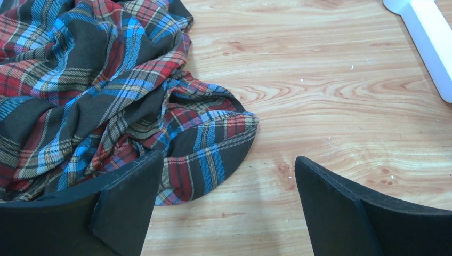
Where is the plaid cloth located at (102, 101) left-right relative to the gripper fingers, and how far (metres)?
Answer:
left 0.101
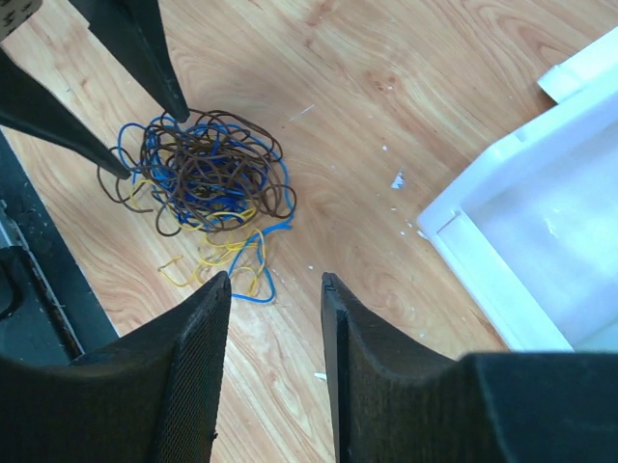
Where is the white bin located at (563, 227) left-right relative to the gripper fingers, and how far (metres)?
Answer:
right 0.177
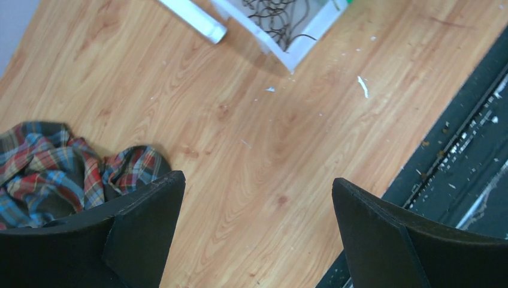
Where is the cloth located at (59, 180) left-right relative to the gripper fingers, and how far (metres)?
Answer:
left 0.316
